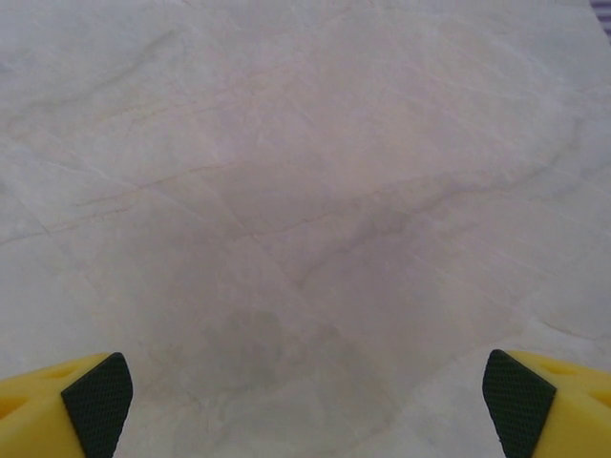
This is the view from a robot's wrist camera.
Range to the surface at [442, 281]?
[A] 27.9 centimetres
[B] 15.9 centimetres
[B] 15.9 centimetres
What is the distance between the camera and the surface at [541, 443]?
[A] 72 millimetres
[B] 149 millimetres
[A] 72 millimetres
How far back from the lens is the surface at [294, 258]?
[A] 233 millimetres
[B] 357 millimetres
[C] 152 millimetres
[C] 152 millimetres
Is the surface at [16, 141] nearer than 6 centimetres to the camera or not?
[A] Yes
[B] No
[B] No
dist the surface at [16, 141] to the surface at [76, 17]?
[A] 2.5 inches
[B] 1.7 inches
[A] 2.5 inches
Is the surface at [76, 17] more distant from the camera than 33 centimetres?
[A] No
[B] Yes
[A] No
